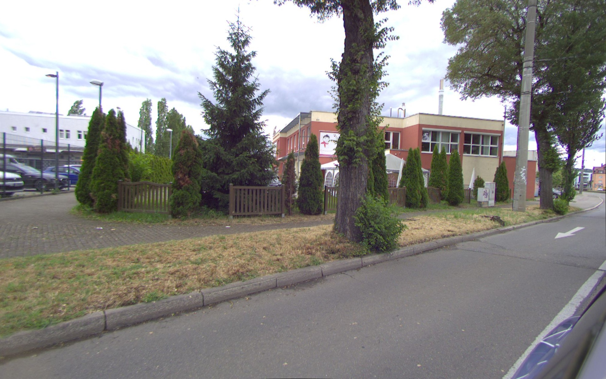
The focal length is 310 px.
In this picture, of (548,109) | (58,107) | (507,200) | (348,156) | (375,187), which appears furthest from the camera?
(507,200)

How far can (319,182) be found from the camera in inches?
466

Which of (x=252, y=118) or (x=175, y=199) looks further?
(x=252, y=118)

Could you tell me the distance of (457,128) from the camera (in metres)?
27.1

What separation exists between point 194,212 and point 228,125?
11.0 feet

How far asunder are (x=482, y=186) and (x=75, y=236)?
23166mm

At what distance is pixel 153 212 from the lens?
9828mm

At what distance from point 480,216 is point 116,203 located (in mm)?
13219

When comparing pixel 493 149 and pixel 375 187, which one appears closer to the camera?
pixel 375 187

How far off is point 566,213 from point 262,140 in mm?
18145

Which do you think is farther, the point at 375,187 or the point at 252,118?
the point at 375,187

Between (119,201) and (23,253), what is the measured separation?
17.0 feet

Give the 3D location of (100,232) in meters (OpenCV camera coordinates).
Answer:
(-4.66, 1.06, 7.35)

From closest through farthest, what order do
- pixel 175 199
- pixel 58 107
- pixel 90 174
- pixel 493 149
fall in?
pixel 175 199
pixel 90 174
pixel 58 107
pixel 493 149

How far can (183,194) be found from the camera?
9.28m

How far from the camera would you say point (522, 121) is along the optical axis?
52.1ft

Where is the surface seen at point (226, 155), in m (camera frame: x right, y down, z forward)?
(-2.53, -1.01, 10.89)

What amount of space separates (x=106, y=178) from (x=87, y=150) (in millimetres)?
1458

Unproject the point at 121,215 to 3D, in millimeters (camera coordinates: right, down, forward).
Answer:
(-5448, 872, 9595)

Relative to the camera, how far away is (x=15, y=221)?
836 cm

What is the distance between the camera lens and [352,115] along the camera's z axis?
6.38m

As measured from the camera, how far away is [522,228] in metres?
11.8

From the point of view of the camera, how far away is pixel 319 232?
7.15m
